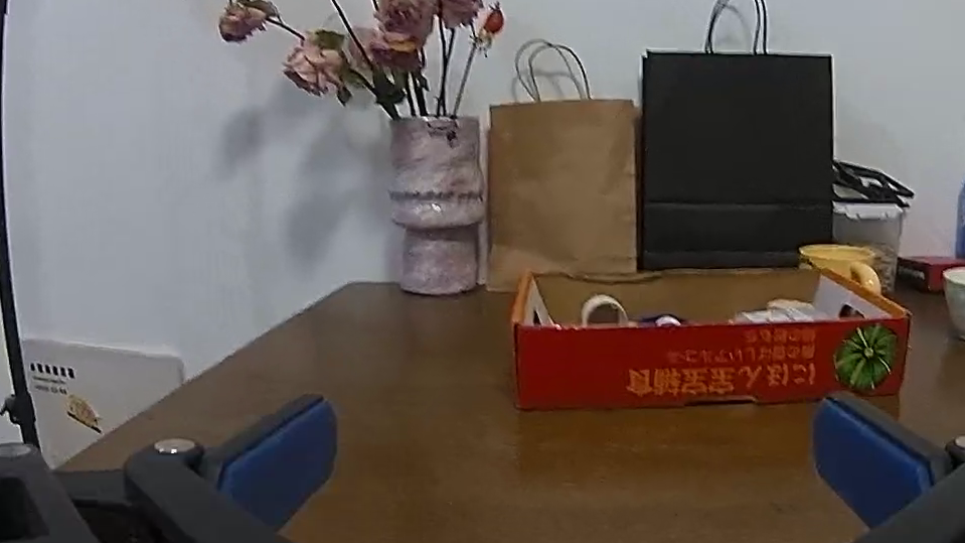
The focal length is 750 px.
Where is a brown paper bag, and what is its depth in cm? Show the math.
Location: (564, 193)
Edge pixels: (488, 194), (636, 192)
Size in the image = √((636 - 488)² + (194 - 192)²) = 148 px
True size ≈ 21.2 cm
Depth = focal length · true size / size in the image = 750 · 21.2 / 148 = 107.4 cm
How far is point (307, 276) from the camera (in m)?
1.135
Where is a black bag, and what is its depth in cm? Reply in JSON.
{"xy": [738, 158], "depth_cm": 96.5}
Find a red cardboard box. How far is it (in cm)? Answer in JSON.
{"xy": [712, 365], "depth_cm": 57.6}
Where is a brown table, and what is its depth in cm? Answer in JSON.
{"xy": [431, 450], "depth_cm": 50.4}
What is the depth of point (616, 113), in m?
1.022
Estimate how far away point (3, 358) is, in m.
1.190
